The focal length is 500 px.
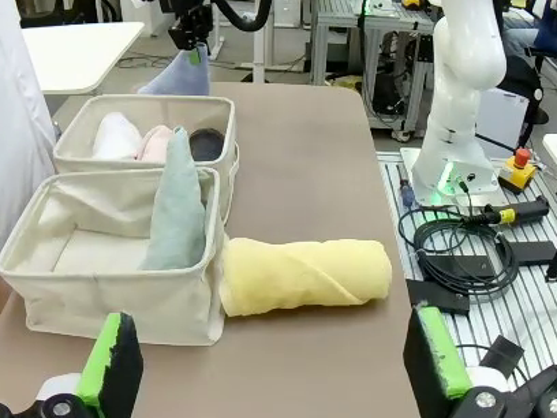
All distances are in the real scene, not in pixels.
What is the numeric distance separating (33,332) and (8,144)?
32.5cm

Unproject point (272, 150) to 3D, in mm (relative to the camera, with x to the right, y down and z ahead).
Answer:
(-12, -118, 998)

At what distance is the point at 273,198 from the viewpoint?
0.875 meters

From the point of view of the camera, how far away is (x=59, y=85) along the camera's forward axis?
126.4cm

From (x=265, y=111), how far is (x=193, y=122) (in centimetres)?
25.8

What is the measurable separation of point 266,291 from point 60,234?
353 millimetres

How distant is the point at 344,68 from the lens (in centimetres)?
321.3

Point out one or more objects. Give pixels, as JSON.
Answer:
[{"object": "dark grey roll", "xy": [209, 142]}]

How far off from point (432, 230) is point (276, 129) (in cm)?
40.3

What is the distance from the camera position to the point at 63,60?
1.394 meters

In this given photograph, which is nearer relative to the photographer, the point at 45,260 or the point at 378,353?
the point at 378,353

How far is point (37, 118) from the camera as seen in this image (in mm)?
805

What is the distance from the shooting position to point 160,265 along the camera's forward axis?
625mm

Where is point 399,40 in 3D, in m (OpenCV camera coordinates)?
(0.717, -0.986, 2.737)

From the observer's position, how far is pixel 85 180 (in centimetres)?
71.3

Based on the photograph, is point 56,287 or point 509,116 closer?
point 56,287

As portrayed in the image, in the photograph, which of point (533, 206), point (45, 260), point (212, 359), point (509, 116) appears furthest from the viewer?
point (509, 116)

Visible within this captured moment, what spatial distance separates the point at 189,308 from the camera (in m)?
0.579
